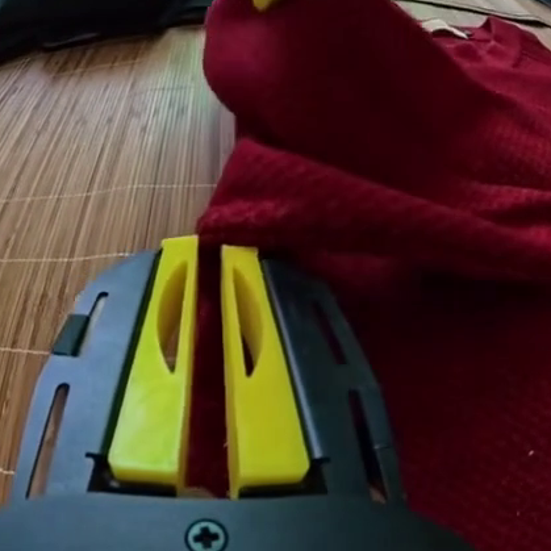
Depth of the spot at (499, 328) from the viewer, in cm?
17.5 cm
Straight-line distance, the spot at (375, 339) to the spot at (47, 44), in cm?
46.5 cm
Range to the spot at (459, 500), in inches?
5.4 in
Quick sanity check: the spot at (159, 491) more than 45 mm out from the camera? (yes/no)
Yes
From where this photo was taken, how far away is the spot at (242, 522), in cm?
5.1 cm
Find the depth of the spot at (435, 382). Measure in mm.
163 mm
